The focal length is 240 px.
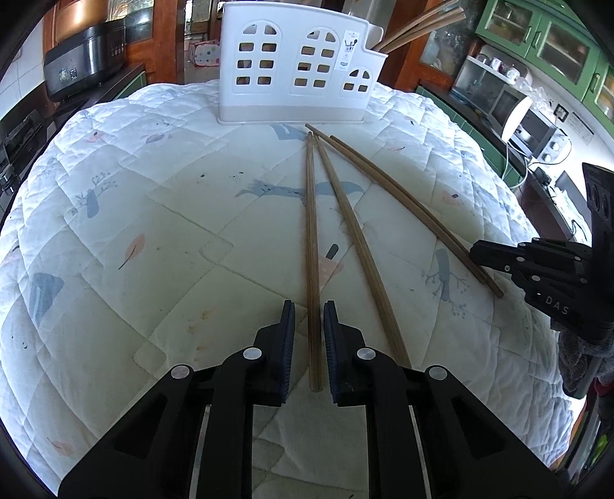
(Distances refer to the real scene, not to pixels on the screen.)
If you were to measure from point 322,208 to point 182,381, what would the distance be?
0.486 feet

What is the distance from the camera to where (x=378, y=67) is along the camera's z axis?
217 millimetres

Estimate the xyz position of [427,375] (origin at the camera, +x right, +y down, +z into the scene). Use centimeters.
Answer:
(3.9, 4.2, 6.3)

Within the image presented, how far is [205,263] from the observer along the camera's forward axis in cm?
13.5

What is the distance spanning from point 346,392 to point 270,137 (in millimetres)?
231

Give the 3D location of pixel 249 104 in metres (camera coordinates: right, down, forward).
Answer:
(-0.064, -0.154, 0.216)

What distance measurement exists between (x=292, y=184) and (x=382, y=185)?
3.35 inches

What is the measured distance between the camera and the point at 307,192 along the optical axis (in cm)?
18.3

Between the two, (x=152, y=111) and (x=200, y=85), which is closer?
(x=152, y=111)

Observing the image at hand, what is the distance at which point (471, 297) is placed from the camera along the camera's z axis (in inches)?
6.21

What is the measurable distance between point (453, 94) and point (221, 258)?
156.4 centimetres

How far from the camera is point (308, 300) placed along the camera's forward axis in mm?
134

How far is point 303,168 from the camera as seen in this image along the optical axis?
0.201m

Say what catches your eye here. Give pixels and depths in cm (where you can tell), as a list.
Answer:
- white utensil holder [292, 111]: 23.6 cm
- microwave [529, 123]
- white quilted cloth [153, 230]: 13.9 cm
- dark cooker [85, 68]

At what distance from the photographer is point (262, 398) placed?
6.2 centimetres

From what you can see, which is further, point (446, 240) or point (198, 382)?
point (446, 240)

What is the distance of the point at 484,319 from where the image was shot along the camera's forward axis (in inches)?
5.85

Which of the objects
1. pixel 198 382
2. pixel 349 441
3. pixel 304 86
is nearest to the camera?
pixel 198 382
